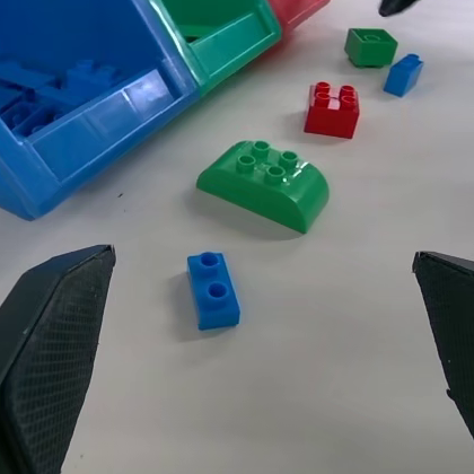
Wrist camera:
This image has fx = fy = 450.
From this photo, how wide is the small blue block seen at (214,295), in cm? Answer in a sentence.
The span of the small blue block seen at (214,295) from edge to edge is 1.6 cm.
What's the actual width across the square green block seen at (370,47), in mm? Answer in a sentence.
To fit around the square green block seen at (370,47), the fingers should spread 42 mm.
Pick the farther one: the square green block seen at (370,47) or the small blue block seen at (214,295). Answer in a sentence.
Given the square green block seen at (370,47) and the small blue block seen at (214,295), the farther one from the lens is the square green block.
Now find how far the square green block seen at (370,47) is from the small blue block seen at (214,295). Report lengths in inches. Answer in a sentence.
The distance separating the small blue block seen at (214,295) and the square green block seen at (370,47) is roughly 10.9 in.
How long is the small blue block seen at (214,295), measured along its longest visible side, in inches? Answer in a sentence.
At full length, the small blue block seen at (214,295) measures close to 1.3 in.
